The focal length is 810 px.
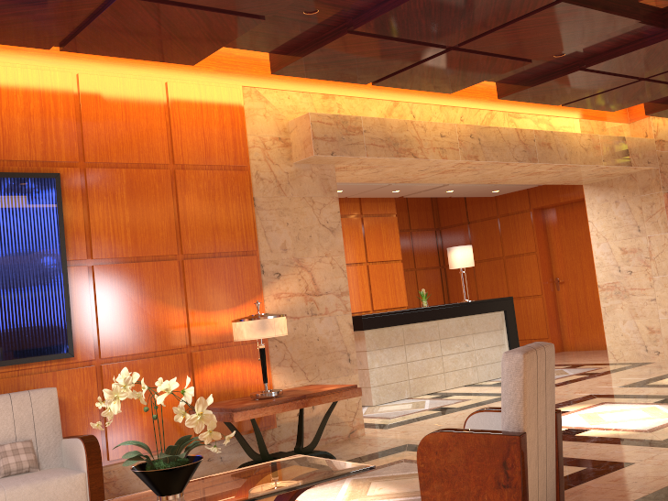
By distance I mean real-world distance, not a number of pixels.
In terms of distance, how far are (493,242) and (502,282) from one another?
80cm

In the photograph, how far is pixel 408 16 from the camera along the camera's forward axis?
18.9ft

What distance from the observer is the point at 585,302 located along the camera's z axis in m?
14.6

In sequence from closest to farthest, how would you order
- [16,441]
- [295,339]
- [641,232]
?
[16,441]
[295,339]
[641,232]

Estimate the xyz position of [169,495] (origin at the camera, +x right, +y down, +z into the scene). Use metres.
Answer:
(-0.75, 1.11, 3.78)

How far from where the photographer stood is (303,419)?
23.8 feet

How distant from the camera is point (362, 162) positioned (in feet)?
27.5

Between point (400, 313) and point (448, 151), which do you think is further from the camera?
point (400, 313)

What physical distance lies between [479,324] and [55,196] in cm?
689

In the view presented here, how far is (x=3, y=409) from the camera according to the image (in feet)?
19.1

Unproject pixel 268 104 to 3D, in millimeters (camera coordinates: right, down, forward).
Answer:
(-644, -1425, 7909)

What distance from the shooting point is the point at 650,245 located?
11.7 m

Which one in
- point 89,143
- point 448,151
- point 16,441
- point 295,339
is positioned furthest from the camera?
point 448,151

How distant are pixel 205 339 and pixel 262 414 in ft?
3.51

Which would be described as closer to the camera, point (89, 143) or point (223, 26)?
point (223, 26)

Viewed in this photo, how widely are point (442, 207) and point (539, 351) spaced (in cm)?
1273

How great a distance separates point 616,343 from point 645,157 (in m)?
2.85

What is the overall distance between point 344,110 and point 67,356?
381cm

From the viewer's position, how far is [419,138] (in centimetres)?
861

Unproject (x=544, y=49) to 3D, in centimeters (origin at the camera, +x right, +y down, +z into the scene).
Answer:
(183, -174, 694)

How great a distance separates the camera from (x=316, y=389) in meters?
6.98

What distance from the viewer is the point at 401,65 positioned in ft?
22.8

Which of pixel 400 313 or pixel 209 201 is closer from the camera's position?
pixel 209 201
